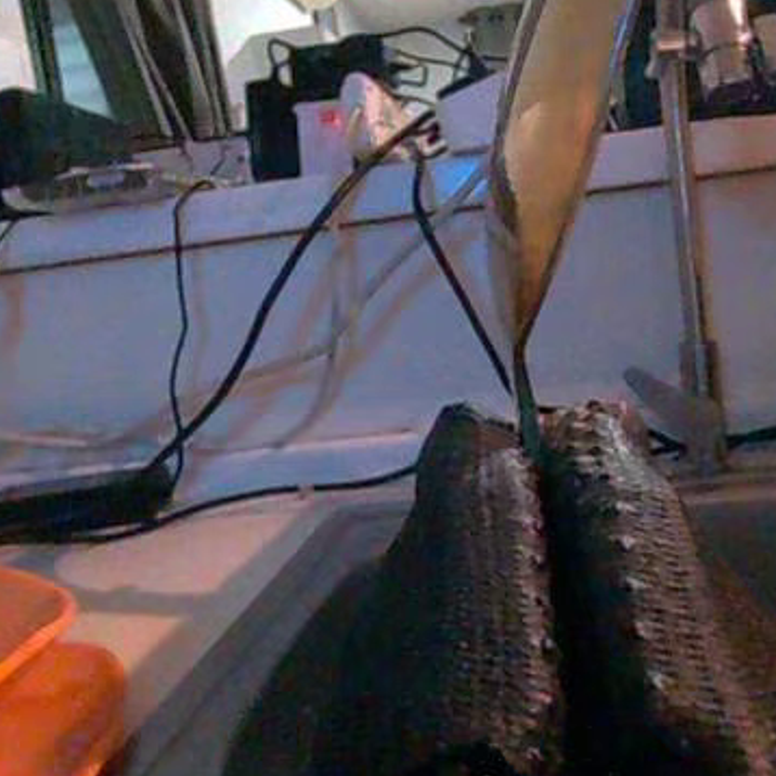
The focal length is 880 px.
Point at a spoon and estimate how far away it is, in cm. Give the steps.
Position in the image: (568, 76)
Endpoints: (497, 132), (594, 155)
Span in the image = √((594 − 497)² + (155 − 132)²) = 100 px
True span ≈ 1.2 cm
Depth = focal length × true span / span in the image = 880 × 1.2 / 100 = 10.6 cm
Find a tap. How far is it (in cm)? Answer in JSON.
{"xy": [681, 150], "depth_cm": 53.9}
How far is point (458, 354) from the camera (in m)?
0.627
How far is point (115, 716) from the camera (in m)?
0.318
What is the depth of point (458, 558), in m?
0.068
